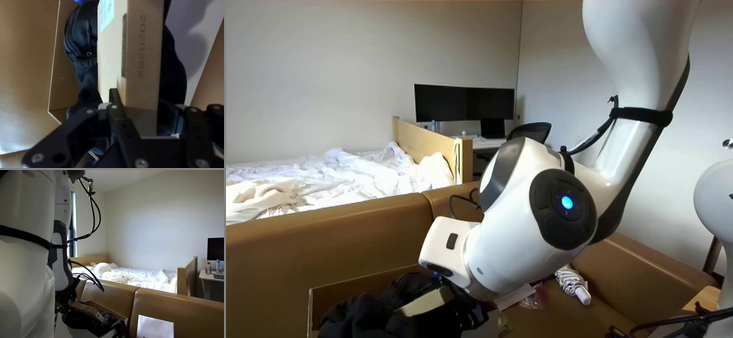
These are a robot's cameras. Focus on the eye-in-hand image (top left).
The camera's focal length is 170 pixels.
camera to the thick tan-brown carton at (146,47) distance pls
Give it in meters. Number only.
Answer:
0.124
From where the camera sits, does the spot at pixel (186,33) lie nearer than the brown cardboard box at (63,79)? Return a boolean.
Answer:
true
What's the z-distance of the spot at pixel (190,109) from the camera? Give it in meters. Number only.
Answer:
0.128
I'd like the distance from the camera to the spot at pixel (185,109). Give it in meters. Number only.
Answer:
0.127
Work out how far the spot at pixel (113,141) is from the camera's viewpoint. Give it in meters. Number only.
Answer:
0.097
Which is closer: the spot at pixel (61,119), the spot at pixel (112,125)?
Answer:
spot at pixel (112,125)
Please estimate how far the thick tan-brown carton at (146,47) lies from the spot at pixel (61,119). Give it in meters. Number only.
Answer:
0.431
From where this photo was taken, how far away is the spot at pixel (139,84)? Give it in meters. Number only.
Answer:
0.128
